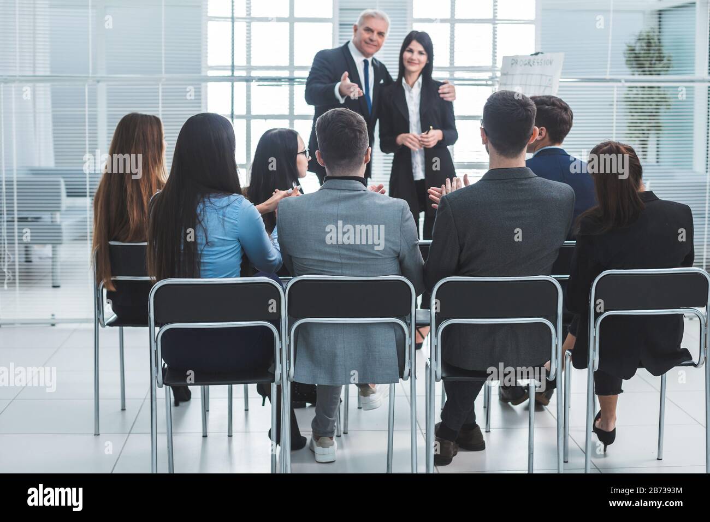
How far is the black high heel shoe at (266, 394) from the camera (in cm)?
298.0
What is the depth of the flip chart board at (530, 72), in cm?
441.4
